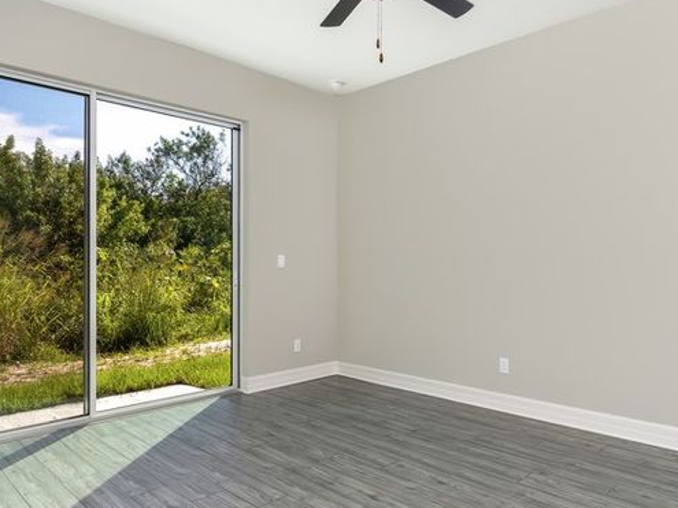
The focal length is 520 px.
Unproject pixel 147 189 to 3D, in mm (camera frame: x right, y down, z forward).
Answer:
(-1483, -505, 4283)

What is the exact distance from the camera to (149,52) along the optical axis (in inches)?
165

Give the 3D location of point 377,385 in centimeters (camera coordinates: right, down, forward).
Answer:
(38, 124, 488)

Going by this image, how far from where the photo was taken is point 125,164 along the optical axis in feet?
13.7

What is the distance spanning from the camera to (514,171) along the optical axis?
13.0 ft

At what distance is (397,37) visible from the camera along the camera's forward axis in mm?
3949

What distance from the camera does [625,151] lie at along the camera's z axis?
3357 mm

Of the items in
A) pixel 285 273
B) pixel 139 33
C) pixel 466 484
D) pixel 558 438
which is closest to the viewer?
pixel 466 484

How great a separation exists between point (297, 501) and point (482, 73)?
3431 mm

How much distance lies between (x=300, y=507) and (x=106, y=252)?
8.19ft

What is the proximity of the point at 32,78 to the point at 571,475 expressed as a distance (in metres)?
4.23

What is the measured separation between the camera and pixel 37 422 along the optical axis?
12.4ft

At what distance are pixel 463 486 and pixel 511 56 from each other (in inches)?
124

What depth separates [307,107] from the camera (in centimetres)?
522

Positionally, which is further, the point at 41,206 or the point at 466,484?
the point at 41,206

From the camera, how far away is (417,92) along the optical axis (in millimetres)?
4704

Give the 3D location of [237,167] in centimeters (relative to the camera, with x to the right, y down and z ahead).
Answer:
(-89, -78, 484)

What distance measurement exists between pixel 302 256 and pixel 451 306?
1580mm

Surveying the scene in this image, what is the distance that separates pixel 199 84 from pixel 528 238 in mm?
2948

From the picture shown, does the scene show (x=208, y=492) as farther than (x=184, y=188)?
No

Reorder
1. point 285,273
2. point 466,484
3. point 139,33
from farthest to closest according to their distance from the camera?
point 285,273, point 139,33, point 466,484

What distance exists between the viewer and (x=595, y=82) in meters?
3.51
